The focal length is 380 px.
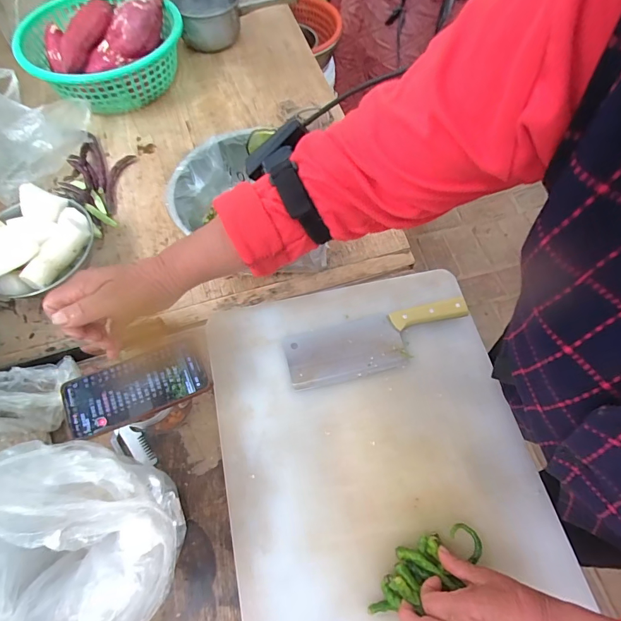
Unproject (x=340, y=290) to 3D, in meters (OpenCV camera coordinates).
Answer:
(0.047, -0.029, 0.597)

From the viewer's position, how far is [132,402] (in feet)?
1.416

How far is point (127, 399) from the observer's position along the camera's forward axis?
43.2 cm

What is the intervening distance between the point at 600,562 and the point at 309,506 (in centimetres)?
58.3

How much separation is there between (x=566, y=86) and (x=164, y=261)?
1.012 ft

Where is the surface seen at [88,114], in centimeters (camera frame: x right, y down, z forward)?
(-46.8, -41.1, 80.5)

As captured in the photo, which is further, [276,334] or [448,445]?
[276,334]

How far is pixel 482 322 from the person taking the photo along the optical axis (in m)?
1.362

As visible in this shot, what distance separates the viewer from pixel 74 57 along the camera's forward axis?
858 millimetres

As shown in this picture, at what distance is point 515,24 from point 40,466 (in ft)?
1.478

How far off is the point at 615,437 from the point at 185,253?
1.147 ft

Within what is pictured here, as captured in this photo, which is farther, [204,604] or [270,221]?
[204,604]

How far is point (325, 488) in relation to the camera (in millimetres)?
477

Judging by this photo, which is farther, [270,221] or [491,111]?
[270,221]

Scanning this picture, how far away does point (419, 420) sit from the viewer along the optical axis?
1.690 feet

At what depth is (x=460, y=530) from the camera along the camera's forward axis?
1.467ft

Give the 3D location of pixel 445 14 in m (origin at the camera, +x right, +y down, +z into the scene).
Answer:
(0.454, -0.991, 1.325)

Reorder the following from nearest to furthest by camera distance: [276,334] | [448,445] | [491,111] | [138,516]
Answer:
[491,111], [138,516], [448,445], [276,334]

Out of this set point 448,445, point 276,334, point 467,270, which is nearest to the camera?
point 448,445

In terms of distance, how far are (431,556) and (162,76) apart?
99.4cm

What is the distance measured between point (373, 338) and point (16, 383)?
0.492 metres

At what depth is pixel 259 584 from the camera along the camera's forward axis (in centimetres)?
42.5

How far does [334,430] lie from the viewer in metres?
0.508
